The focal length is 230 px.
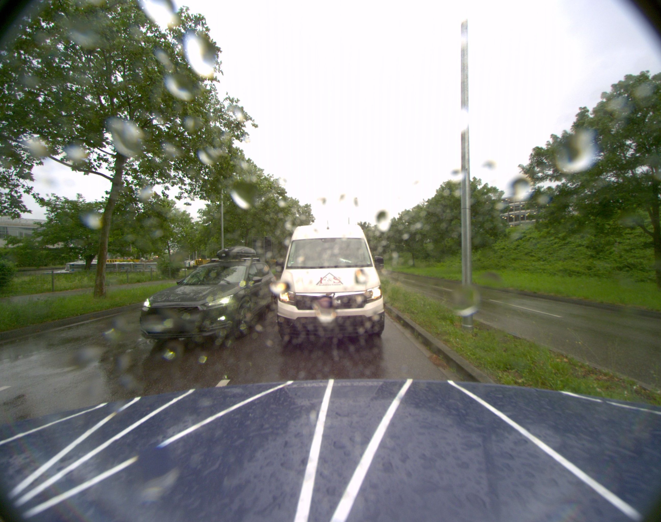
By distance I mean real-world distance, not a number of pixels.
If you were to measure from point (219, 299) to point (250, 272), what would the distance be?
1768 millimetres

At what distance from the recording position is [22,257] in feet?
81.0

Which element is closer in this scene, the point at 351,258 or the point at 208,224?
the point at 351,258

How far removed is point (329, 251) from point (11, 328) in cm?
794

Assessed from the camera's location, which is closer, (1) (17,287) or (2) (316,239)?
(2) (316,239)

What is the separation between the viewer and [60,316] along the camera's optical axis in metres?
6.98

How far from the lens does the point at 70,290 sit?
15146 millimetres

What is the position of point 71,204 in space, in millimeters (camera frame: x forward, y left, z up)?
(21873, 24574, 5566)

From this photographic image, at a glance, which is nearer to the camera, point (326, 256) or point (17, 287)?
point (326, 256)

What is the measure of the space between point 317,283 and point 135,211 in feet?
45.6

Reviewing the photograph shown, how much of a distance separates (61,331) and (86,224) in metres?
23.5

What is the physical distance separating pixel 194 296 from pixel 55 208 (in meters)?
31.2

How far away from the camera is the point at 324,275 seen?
4.38m

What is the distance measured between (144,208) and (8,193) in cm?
450

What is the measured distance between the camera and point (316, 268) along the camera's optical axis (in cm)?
490

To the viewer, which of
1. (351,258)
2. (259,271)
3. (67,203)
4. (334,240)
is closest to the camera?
(334,240)

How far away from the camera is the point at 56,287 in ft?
48.6

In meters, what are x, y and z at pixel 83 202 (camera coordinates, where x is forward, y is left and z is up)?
(22.90, 24.48, 6.00)

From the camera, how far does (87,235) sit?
22073 mm

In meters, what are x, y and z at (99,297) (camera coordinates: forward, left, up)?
(9.49, 9.48, -1.40)

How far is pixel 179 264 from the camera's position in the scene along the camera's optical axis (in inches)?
1016

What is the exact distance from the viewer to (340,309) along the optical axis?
12.5ft

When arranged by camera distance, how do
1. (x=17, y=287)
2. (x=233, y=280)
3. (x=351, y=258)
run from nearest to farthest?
(x=351, y=258) → (x=233, y=280) → (x=17, y=287)
